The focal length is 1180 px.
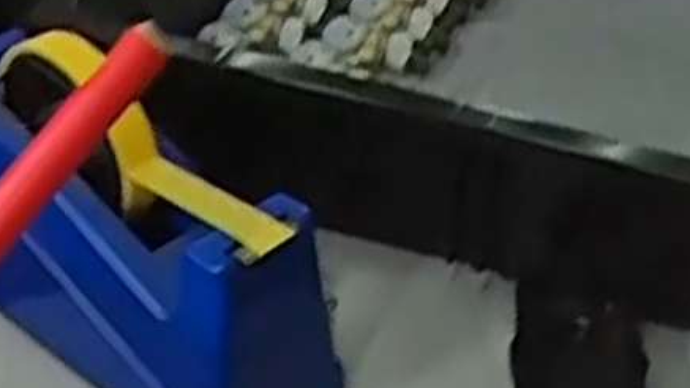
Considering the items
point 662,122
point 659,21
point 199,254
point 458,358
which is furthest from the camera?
point 662,122

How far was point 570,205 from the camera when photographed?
493 mm

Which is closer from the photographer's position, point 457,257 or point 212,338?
point 212,338

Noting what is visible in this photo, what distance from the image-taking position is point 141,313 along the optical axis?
44.7cm

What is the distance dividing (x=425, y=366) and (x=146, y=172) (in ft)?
0.491

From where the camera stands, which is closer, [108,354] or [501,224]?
[108,354]

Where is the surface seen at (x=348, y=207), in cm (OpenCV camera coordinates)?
(0.1, 0.6, 54.7)

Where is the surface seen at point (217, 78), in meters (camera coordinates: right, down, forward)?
(-0.057, -0.052, 0.531)

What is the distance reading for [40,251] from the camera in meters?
0.477

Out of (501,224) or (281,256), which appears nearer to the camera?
(281,256)

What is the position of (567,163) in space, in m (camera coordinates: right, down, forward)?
(0.090, -0.012, 0.474)

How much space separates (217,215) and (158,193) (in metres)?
0.028

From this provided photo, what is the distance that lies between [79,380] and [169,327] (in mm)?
78

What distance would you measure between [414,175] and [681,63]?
347 millimetres

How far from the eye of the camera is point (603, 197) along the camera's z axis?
48.2 centimetres

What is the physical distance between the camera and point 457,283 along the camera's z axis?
0.566m

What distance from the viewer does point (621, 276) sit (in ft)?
1.681

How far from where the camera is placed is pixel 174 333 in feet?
1.429

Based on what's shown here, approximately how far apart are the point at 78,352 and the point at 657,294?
0.814 ft

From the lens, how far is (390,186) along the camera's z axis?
528 millimetres

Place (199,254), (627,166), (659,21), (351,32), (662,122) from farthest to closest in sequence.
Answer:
(662,122) → (659,21) → (351,32) → (627,166) → (199,254)

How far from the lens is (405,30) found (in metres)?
0.706

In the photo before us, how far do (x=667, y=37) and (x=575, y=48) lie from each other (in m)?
0.072
